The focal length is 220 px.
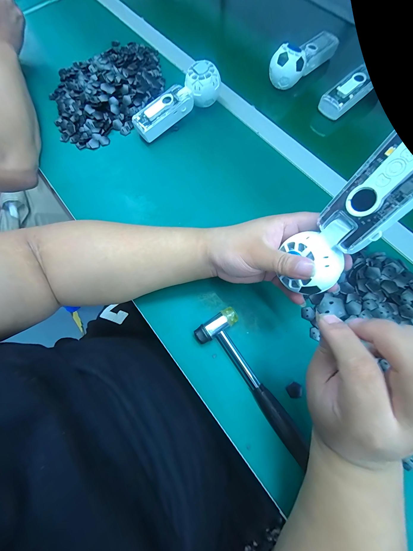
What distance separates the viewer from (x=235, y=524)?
339mm

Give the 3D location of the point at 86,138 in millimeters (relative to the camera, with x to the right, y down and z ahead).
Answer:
(-221, -253, 405)

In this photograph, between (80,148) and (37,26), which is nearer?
(80,148)

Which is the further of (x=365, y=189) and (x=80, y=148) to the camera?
(x=80, y=148)

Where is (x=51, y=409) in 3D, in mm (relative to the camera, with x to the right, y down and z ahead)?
(-127, 109, 180)

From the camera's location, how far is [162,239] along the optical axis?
265 mm

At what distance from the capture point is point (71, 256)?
0.261 m

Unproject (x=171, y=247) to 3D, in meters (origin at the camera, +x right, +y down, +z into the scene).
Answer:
(-0.041, -0.033, 0.258)

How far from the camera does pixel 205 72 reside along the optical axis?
37.2 centimetres

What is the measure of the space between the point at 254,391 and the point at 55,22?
3.061ft

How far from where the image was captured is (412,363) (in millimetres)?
116

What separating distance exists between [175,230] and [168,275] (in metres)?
0.056

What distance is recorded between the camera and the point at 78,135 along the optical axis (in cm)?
41.0

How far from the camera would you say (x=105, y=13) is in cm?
58.9

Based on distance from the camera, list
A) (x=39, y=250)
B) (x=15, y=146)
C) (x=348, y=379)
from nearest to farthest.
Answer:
(x=348, y=379), (x=39, y=250), (x=15, y=146)

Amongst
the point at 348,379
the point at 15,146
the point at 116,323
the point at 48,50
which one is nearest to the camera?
the point at 348,379

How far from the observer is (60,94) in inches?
17.19

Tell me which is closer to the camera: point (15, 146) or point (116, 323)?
point (15, 146)

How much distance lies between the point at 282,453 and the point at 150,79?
65.4cm

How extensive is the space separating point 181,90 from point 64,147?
23.9cm

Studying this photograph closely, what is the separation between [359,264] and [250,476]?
0.391 metres

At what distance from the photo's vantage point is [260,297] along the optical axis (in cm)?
30.5

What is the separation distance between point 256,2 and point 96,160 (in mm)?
796
